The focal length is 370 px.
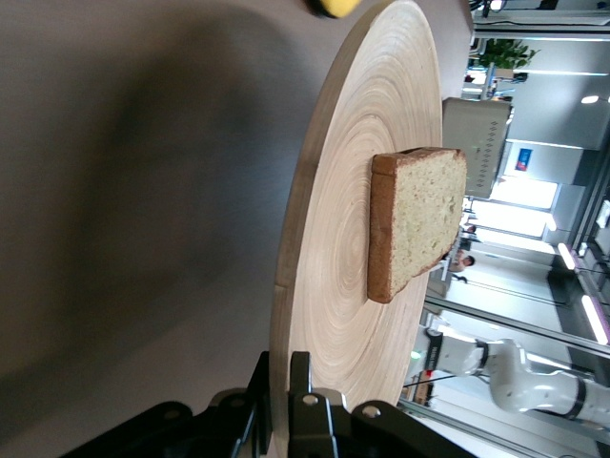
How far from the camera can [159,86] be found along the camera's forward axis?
161 millimetres

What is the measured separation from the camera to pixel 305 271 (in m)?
0.187

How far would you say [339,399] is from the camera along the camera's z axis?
0.421 feet

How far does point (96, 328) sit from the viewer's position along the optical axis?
0.158m

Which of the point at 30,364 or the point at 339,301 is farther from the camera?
the point at 339,301

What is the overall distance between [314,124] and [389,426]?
10.0 centimetres

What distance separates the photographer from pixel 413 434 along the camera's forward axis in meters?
0.098

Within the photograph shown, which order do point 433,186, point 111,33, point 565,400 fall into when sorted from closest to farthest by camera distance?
point 111,33
point 433,186
point 565,400

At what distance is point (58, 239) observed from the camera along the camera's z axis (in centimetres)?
13.5

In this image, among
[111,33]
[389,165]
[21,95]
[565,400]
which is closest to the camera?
[21,95]

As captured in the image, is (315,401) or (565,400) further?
(565,400)

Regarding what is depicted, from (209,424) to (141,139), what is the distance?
0.383 ft

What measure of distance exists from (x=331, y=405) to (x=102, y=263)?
10.8 centimetres

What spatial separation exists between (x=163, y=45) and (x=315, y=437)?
0.161m

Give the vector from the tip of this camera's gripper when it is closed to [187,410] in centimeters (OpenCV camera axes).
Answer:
(-2.7, -0.7, -5.0)

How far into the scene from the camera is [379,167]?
0.760ft

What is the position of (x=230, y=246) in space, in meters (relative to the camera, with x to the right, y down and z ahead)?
(-0.050, 0.009, 0.237)

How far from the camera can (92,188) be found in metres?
0.143

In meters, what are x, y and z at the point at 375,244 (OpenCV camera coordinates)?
(0.046, 0.008, 0.253)

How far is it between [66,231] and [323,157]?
9.9 cm

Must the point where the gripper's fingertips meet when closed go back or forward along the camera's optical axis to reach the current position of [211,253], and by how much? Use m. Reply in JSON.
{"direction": "forward", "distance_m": 0.056}

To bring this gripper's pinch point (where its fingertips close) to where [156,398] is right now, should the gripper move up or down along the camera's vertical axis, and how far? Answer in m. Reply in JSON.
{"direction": "down", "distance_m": 0.029}

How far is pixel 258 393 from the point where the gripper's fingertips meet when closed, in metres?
0.038

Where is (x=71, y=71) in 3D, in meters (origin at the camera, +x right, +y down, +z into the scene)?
(-0.082, -0.056, 0.127)

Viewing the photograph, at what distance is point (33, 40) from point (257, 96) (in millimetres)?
129

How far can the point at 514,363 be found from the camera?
3.334 ft

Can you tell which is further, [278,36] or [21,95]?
[278,36]
